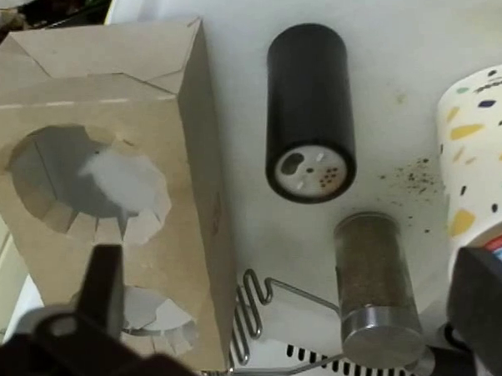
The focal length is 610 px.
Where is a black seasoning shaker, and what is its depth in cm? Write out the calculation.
Pixel: (311, 166)
Opposite edges: (268, 113), (351, 113)
Size in pixels = 351 - 268 = 83 px
Physical size ≈ 3.6 cm
Depth = focal length × physical size / size in pixels = 610 × 3.6 / 83 = 26.5 cm
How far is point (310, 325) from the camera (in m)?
0.48
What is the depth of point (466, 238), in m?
0.25
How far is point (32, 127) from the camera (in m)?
0.28
